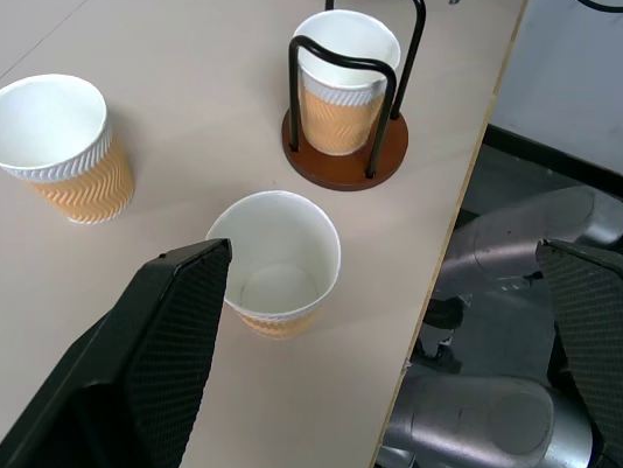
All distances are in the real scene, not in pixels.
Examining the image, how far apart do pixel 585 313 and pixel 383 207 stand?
0.277 metres

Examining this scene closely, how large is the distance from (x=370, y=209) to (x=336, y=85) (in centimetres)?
10.7

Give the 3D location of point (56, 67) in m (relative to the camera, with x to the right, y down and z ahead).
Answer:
(-0.228, -0.150, 0.413)

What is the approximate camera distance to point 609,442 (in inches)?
2.99

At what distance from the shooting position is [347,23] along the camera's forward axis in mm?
312

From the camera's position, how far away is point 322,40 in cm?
31.7

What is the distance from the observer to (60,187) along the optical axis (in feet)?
0.931

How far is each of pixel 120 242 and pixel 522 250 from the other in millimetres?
410

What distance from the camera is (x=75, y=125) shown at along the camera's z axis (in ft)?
1.026

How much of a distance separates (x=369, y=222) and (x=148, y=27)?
28.6cm

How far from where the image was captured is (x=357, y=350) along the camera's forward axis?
31.4 cm

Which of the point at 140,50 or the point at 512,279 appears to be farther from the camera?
the point at 512,279

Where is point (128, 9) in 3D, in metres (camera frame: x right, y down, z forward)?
(-0.178, -0.219, 0.446)

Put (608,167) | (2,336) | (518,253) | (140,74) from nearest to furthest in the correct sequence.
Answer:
(2,336) < (140,74) < (518,253) < (608,167)

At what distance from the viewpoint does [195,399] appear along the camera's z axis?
0.084 metres

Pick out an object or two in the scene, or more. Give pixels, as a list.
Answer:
- wire holder [348,149]

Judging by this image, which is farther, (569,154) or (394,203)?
(569,154)

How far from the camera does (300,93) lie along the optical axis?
1.034 feet
